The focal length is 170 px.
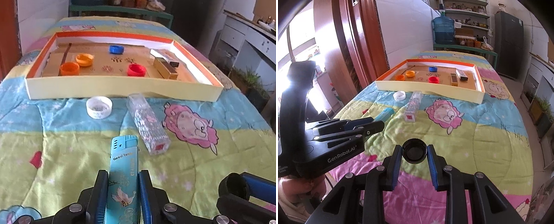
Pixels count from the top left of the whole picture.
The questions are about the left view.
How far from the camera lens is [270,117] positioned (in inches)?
43.79

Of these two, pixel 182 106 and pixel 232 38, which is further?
pixel 232 38

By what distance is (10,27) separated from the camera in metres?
0.24

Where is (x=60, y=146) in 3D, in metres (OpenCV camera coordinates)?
(-0.077, 0.033, 0.155)

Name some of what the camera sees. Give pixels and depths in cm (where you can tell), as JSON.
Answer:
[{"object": "red cap", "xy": [136, 70], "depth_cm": 29.1}, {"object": "shallow cardboard tray", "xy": [122, 87], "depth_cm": 22.1}, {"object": "white cap", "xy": [99, 106], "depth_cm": 20.9}, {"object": "light-blue lighter", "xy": [123, 185], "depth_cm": 11.1}, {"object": "blue cap", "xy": [116, 49], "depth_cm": 32.4}, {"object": "clear patterned box", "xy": [150, 124]}]

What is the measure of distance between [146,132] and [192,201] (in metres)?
0.08

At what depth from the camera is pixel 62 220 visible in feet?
0.20

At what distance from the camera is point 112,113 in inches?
8.14

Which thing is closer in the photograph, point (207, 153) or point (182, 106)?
point (207, 153)

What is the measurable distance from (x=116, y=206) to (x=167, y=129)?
0.401 ft

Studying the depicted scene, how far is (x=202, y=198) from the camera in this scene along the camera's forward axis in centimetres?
14.2

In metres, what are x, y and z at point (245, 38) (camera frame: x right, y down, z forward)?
(0.952, -0.672, 1.175)

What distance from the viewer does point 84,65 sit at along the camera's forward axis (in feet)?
0.88

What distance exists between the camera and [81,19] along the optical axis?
2.089ft

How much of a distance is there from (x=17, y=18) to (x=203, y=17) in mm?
2533

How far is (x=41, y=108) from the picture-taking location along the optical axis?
0.624 ft

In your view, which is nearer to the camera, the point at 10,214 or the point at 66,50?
the point at 10,214

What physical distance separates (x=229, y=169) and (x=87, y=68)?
0.843 ft
